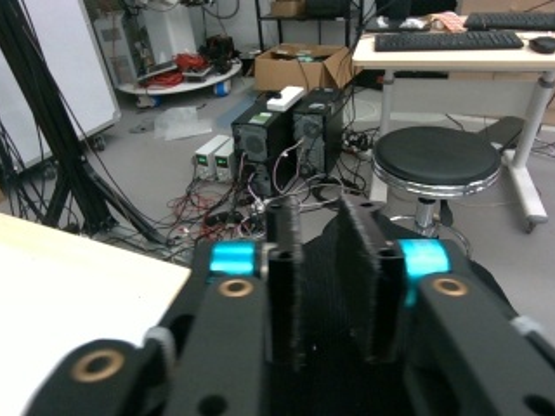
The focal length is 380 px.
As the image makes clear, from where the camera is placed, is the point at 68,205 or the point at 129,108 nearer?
the point at 68,205

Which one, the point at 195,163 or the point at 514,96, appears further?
the point at 195,163

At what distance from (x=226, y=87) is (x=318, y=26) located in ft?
2.987

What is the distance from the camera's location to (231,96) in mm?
2870

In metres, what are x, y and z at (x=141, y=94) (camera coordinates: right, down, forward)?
(-0.992, -0.829, 2.743)

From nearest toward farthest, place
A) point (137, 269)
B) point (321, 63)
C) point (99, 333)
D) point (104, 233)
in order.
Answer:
point (99, 333)
point (137, 269)
point (104, 233)
point (321, 63)

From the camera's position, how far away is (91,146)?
90.81 inches

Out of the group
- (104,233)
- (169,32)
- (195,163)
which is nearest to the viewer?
(104,233)

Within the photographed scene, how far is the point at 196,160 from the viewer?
186.7 centimetres

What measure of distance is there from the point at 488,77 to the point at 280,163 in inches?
36.85

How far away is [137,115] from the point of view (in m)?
2.703

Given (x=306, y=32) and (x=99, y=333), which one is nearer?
(x=99, y=333)

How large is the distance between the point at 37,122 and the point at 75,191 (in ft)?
0.942

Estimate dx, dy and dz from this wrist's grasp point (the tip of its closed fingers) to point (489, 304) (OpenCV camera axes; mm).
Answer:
(26, 10, -50)

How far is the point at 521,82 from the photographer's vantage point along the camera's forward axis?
1518 millimetres

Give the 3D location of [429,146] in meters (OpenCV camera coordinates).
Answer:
(0.410, -0.167, 1.015)

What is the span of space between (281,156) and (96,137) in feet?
4.428

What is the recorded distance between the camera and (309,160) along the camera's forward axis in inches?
68.99

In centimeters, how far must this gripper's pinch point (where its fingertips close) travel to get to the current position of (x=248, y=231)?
144.1

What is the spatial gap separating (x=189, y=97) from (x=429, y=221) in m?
2.318

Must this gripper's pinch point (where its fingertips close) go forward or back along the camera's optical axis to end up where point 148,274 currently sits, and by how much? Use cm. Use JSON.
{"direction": "forward", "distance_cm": 39.2}

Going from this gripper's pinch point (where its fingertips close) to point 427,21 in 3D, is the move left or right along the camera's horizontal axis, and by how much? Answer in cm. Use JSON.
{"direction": "right", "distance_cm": 56.7}

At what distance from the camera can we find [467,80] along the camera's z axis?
157.3 centimetres

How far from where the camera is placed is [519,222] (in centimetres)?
147.0

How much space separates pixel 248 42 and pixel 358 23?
0.963 m

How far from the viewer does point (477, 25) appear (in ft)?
4.494

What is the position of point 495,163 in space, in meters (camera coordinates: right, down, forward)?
(0.545, -0.111, 0.936)
